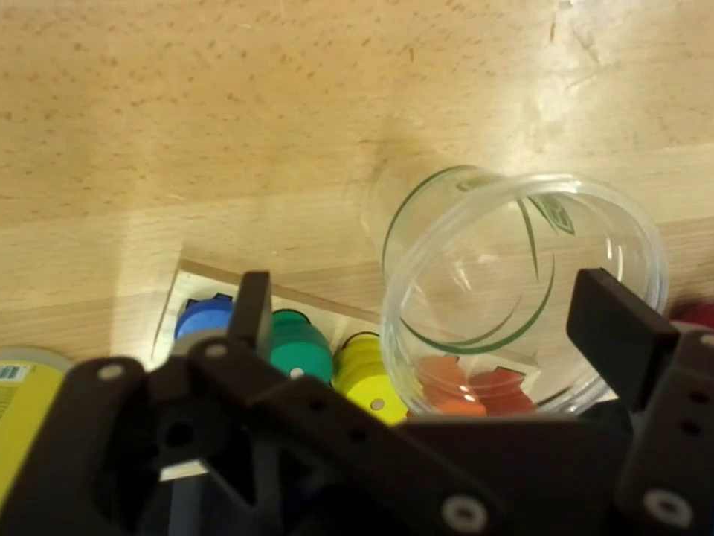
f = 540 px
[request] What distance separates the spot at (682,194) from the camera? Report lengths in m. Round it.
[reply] That's 0.30 metres.
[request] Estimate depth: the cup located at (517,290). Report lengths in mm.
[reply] Roughly 303 millimetres from the viewpoint.
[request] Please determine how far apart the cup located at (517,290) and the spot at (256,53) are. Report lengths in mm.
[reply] About 183 millimetres, straight-line.
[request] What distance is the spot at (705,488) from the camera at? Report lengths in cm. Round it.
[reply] Around 7 centimetres.
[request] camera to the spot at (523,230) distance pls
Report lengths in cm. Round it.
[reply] Estimated at 29 centimetres.
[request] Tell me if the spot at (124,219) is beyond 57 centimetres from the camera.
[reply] nope
